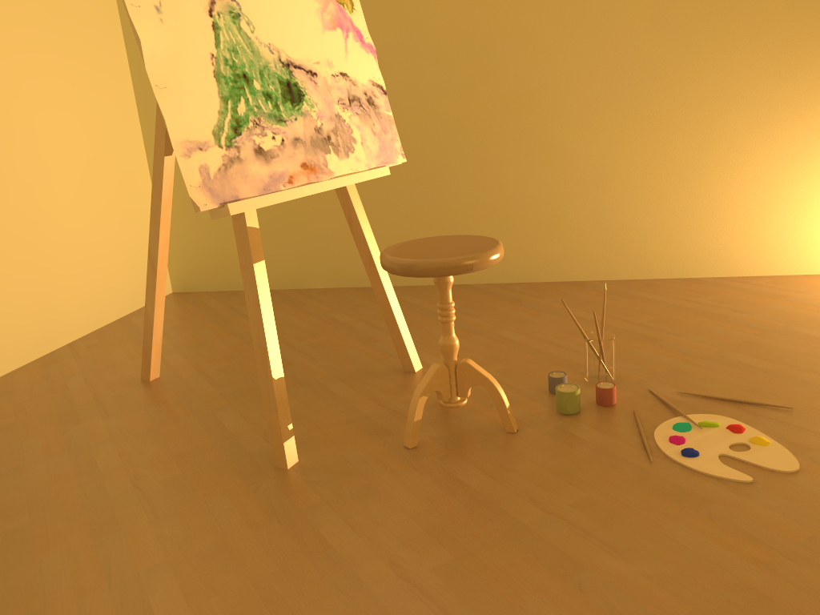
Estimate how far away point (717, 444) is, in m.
1.866
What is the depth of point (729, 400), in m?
2.115
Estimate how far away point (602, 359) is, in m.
2.290
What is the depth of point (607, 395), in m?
2.152
